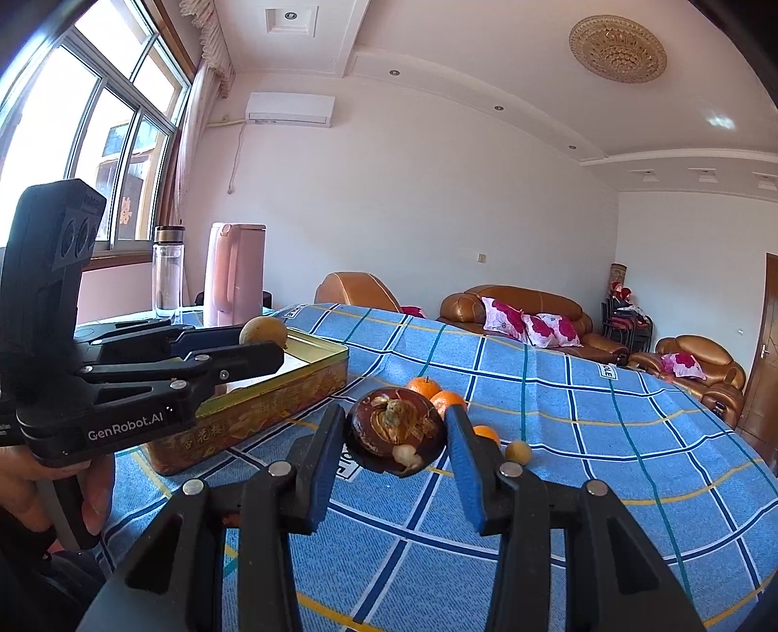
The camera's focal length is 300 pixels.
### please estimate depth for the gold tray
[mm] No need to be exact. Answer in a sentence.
The scene depth at the gold tray is 322 millimetres.

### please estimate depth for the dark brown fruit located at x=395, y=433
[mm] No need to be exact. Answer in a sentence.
The scene depth at the dark brown fruit located at x=395, y=433 is 105 millimetres.

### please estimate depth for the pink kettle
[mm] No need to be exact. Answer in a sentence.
The scene depth at the pink kettle is 489 millimetres.

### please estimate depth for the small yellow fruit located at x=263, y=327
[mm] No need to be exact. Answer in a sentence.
The scene depth at the small yellow fruit located at x=263, y=327 is 157 millimetres.

